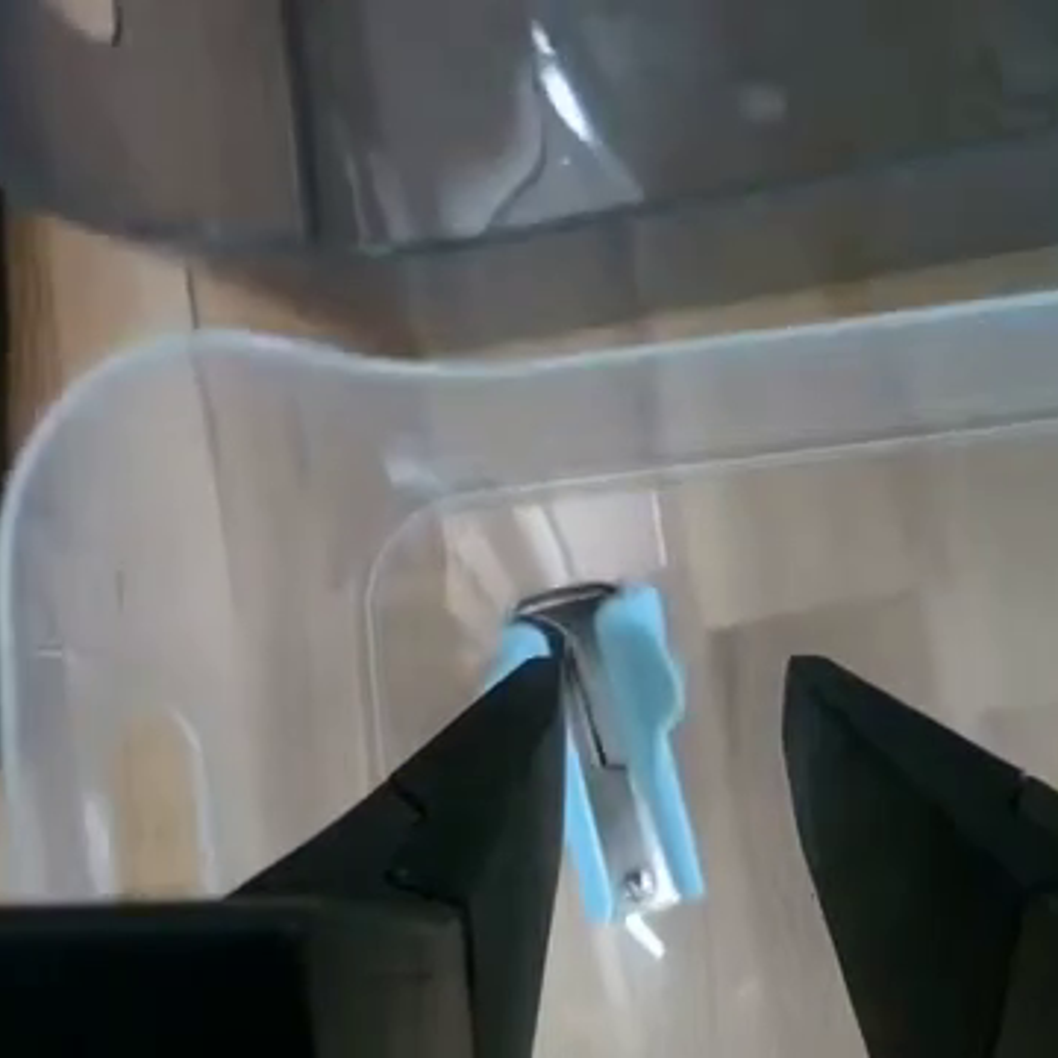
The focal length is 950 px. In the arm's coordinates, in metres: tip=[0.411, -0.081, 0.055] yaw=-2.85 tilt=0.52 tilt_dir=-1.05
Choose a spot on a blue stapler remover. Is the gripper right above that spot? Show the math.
Blue stapler remover: at (589, 627)
Spot straight below the gripper: (700, 682)
Offset right in the image ≈ -0.016 m
Offset up in the image ≈ 0.009 m
Image right, in the arm's axes = (cos(yaw), sin(yaw)) = (cos(-2.85), sin(-2.85)) = (-0.958, -0.287)
Image up, in the arm's axes = (-sin(yaw), cos(yaw)) = (0.287, -0.958)
Move = offset right × image right + offset up × image up = -0.016 × (-0.958, -0.287) + 0.009 × (0.287, -0.958) = (0.018, -0.004) m
Target = tip + move = (0.411, -0.081) + (0.018, -0.004) = (0.429, -0.085) m
Length of the move = √(0.018² + (-0.004)²) = 0.018 m
Lined up (within 0.02 m)? 0.018 < 0.02, so yes
